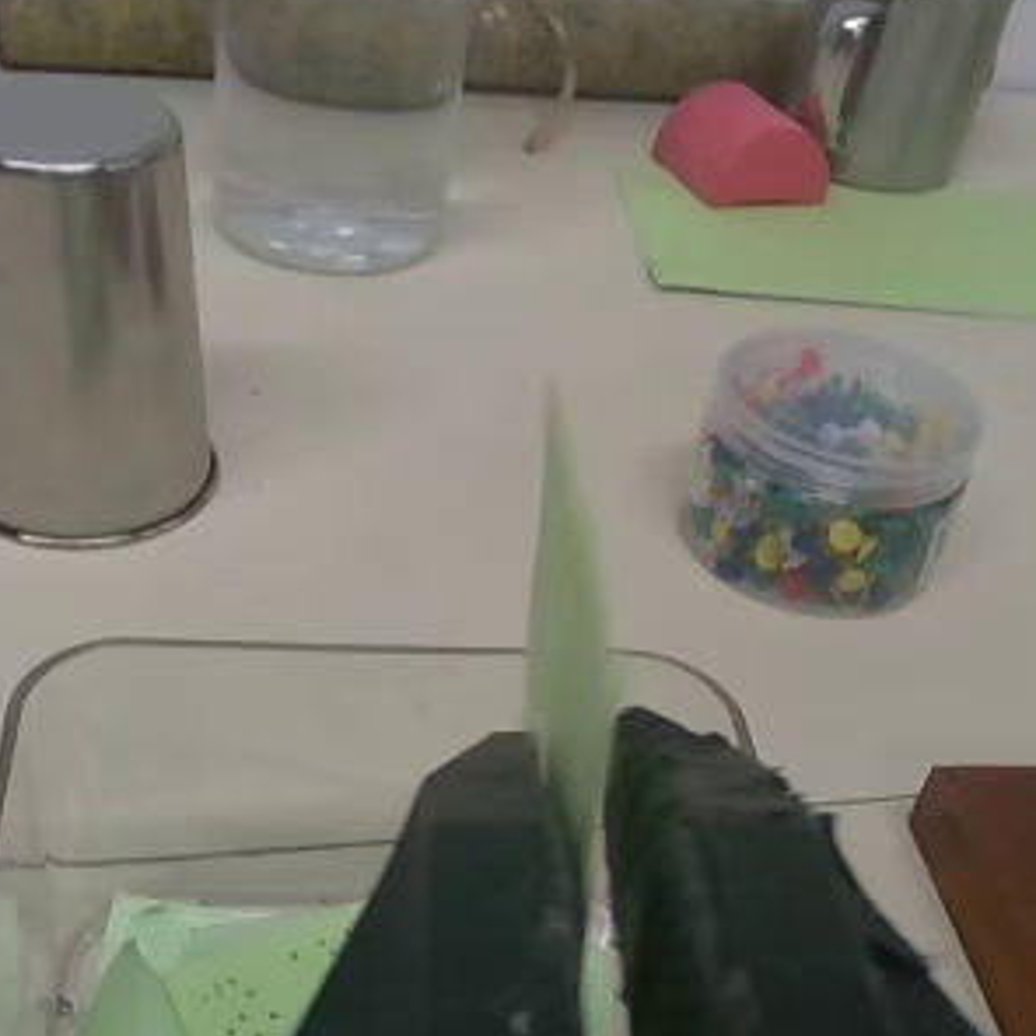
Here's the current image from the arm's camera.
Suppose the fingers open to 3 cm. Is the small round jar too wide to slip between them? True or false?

true

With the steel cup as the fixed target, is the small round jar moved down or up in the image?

up

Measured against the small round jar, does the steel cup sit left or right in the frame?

left

